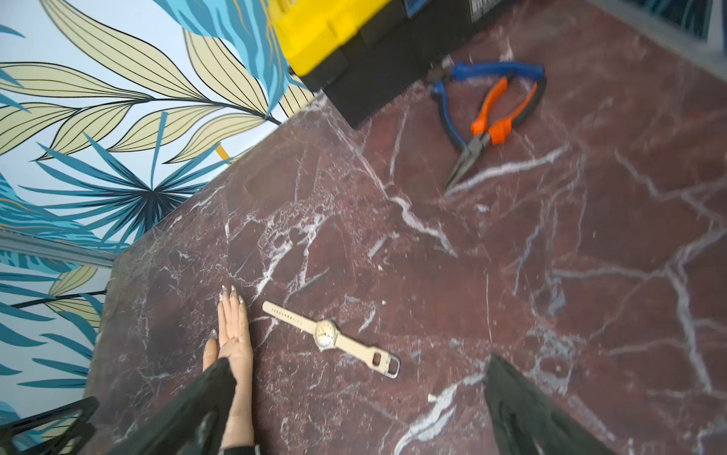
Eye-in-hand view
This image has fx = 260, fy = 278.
- L/R offset from the jaws to the watch: left 4.3 centimetres
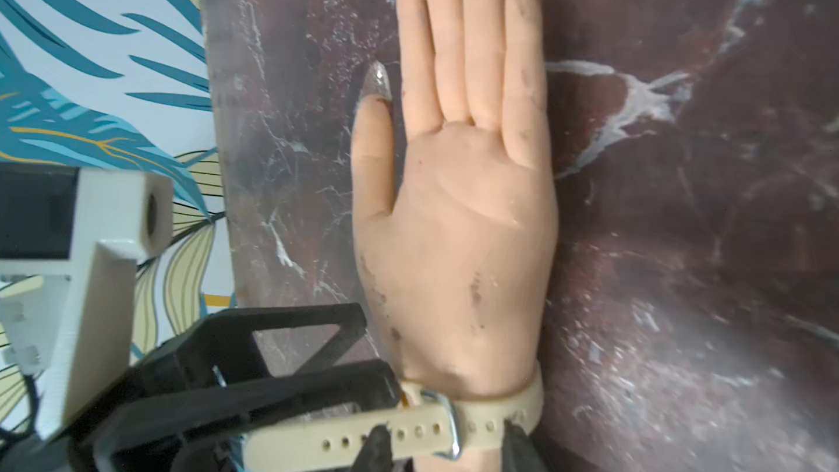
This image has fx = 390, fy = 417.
- L/R offset from the jaws to the metal buckle seen at (455, 430): right 0.3 centimetres
